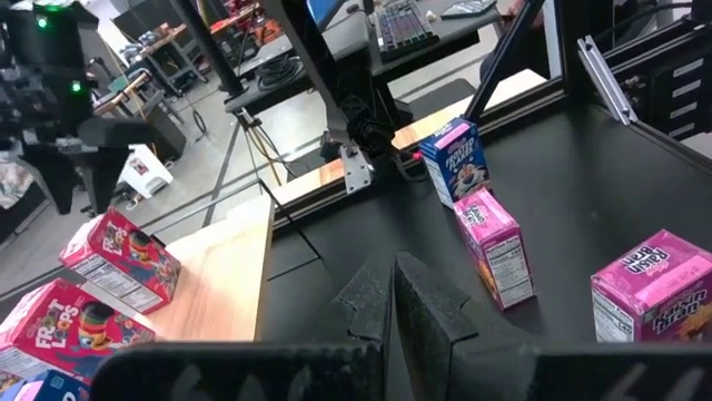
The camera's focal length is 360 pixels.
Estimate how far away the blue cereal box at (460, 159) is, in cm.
50.3
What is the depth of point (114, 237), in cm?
41.6
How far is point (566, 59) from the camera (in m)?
0.58
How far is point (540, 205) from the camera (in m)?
0.49
